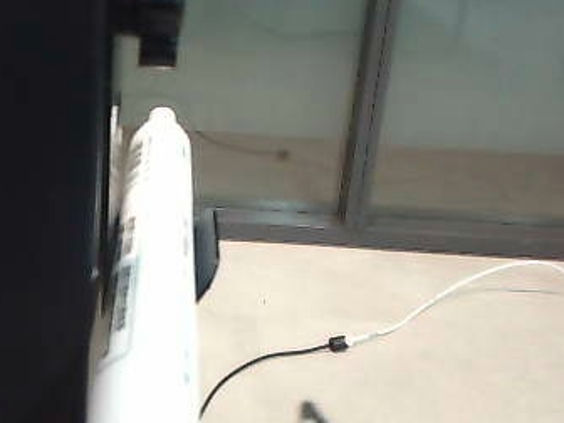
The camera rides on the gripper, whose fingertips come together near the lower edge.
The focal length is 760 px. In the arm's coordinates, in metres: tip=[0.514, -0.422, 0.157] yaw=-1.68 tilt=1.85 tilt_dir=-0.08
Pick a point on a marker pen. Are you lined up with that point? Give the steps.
Marker pen: at (143, 319)
Where the gripper would land if lowered vertically: (140, 418)
Gap right in the image ≈ -0.002 m
Gap up in the image ≈ 0.020 m
Image right, in the arm's axes = (cos(yaw), sin(yaw)) = (cos(-1.68), sin(-1.68)) = (-0.109, -0.994)
Image up, in the arm's axes = (-sin(yaw), cos(yaw)) = (0.994, -0.109)
Move = gap right × image right + gap up × image up = -0.002 × (-0.109, -0.994) + 0.020 × (0.994, -0.109) = (0.020, 0.000) m
New position = tip + move = (0.514, -0.422) + (0.020, 0.000) = (0.534, -0.422) m
Distance to move = √(0.020² + 0.000²) = 0.02000 m
Lined up (within 0.02 m)? 0.02000 ≥ 0.02, so no
